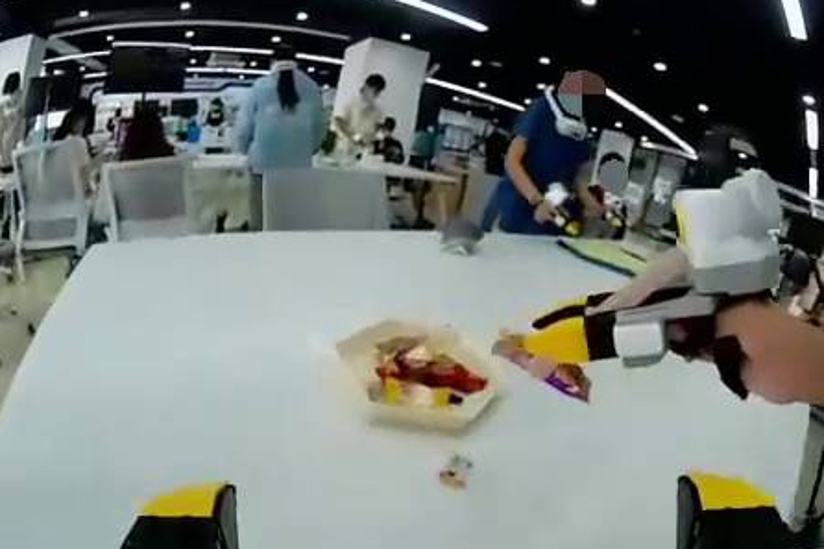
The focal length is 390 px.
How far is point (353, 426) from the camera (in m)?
0.393
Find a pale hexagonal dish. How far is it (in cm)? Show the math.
Pixel: (359, 348)
Edge pixels: (343, 365), (501, 386)
Apparent span = √((501 - 343)² + (386 - 365)²) = 159 px
Actual span ≈ 19.6 cm
Distance from the camera = focal length × actual span / apparent span = 390 × 19.6 / 159 = 48.1 cm
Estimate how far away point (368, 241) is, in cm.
104.5
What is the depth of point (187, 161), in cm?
131.8
